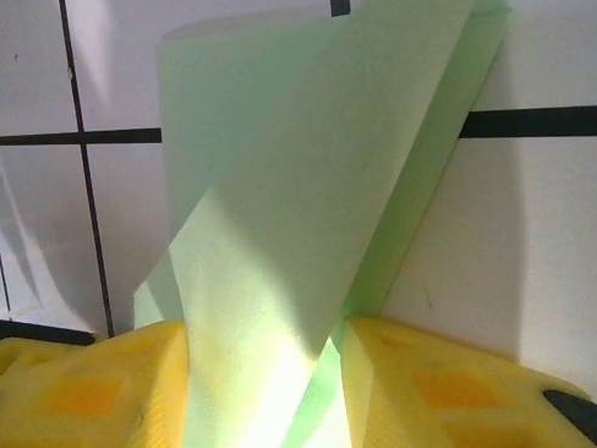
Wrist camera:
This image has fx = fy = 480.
- shift to point the jaws at the green paper near (268,250) (centimeters): 0.1 to the right, 1.7 up
- the green paper near (268,250) range from camera (centimeters): 9.3
